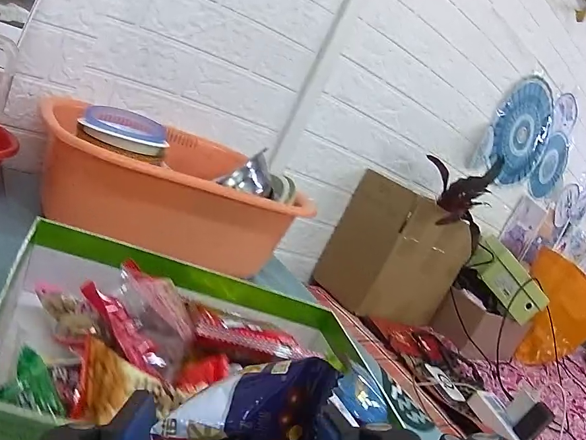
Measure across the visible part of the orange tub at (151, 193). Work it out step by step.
Physical size ≈ 28.2 cm
Edges: (44, 151), (288, 228)
Apparent size = √((288 - 44)² + (228 - 151)²) = 256 px
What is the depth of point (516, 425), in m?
0.688
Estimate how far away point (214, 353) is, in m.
0.325
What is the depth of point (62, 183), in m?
0.460
